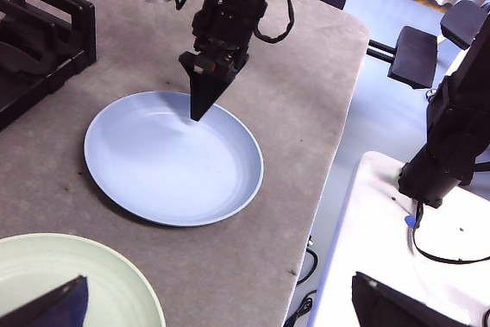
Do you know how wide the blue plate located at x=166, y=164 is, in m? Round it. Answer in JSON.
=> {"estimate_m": 0.20}
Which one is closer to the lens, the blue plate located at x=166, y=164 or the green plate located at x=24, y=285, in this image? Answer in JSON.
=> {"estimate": "green plate"}
